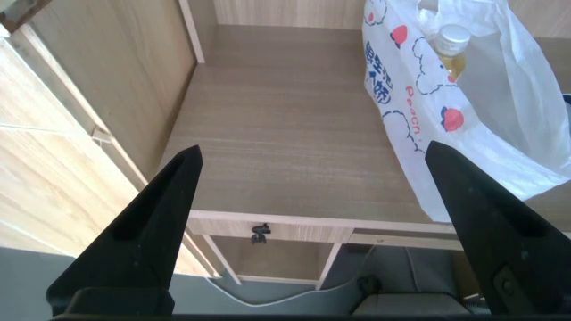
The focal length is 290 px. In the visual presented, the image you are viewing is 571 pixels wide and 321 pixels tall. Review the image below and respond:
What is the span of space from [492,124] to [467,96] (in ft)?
0.20

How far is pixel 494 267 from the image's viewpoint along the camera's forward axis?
0.09 m

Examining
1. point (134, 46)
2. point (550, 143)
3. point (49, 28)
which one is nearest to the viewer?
point (49, 28)

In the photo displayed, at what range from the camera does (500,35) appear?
40.2 centimetres

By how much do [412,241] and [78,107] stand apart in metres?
0.52

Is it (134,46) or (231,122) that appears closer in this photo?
(134,46)

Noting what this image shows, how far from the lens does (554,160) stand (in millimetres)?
317

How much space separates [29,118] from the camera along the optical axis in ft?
1.10

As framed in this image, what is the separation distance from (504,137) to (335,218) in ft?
0.82

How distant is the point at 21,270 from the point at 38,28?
3.818 feet

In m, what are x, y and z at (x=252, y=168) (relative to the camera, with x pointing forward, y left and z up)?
(0.448, 0.044, -0.004)

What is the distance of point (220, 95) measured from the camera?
0.54 metres

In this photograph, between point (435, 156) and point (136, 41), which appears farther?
point (136, 41)

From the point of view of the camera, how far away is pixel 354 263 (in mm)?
1039

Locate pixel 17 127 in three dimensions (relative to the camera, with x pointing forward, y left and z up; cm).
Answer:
(35.3, 31.1, 4.6)

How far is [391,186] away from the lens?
0.43 metres

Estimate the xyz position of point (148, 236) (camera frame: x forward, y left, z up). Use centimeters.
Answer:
(8.6, 3.8, -2.0)

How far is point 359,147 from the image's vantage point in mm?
473

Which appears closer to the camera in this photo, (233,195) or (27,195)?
(233,195)

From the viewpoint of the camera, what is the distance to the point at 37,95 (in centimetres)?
29.9

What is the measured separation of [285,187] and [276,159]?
0.05m

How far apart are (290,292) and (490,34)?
876 millimetres

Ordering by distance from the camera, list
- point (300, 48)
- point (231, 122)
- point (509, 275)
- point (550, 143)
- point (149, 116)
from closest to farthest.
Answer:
1. point (509, 275)
2. point (550, 143)
3. point (149, 116)
4. point (231, 122)
5. point (300, 48)
